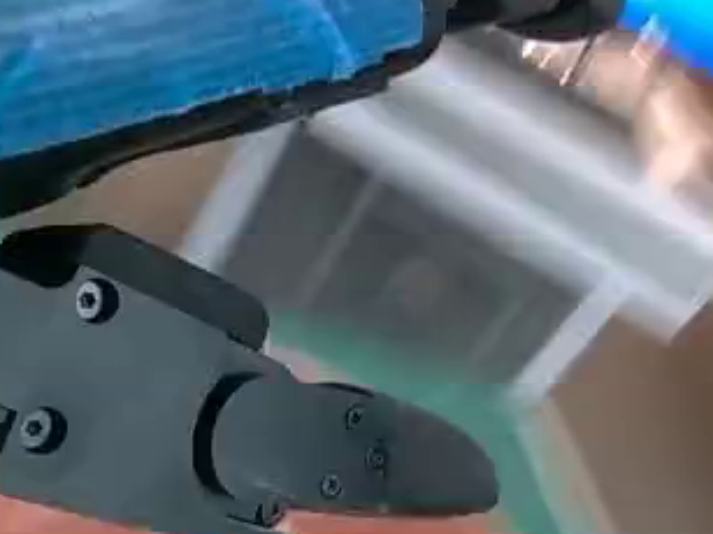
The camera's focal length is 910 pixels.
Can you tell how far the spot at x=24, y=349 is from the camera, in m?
0.081 metres.
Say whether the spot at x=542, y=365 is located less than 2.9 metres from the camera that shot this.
Yes.
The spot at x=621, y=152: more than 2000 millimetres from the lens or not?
No.
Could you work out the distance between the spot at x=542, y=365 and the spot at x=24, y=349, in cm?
143.2 centimetres.
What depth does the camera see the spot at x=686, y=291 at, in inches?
44.0 inches.
